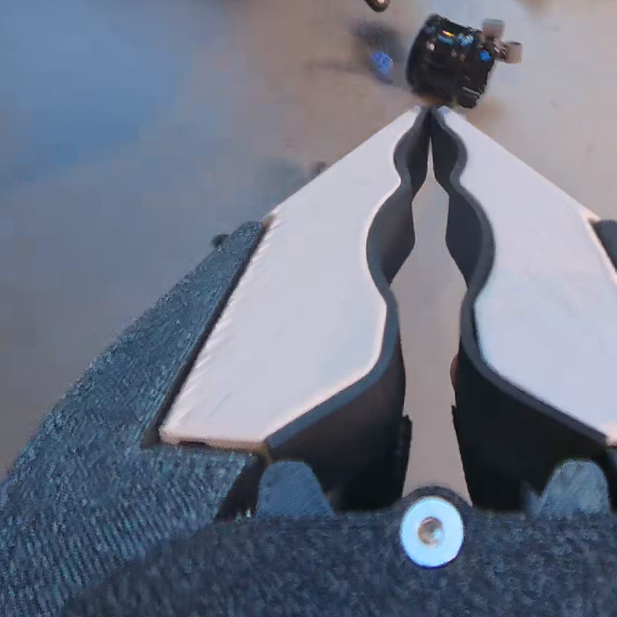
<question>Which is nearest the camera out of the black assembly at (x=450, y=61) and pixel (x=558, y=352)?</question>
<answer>pixel (x=558, y=352)</answer>
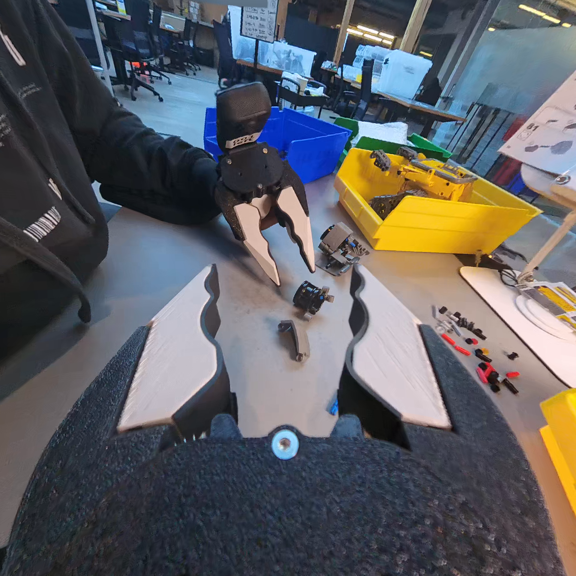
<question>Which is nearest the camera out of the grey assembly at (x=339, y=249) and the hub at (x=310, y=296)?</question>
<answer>the hub</answer>
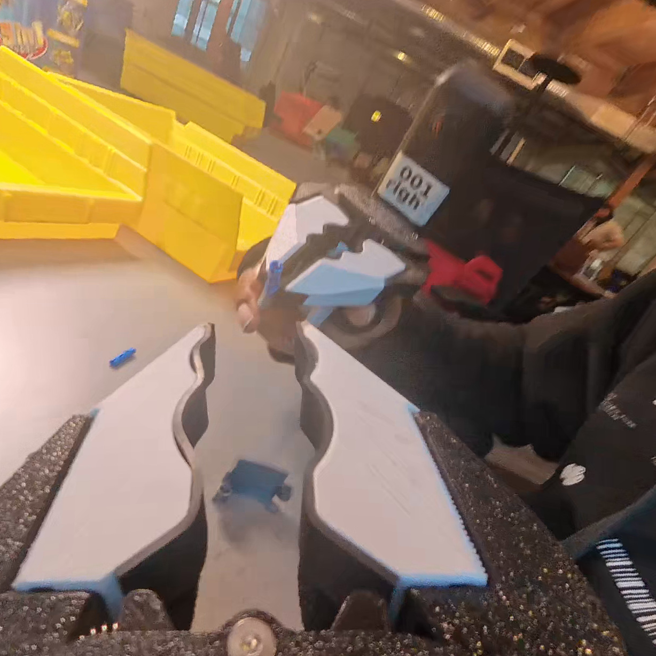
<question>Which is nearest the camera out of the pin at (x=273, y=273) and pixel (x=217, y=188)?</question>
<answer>the pin at (x=273, y=273)</answer>
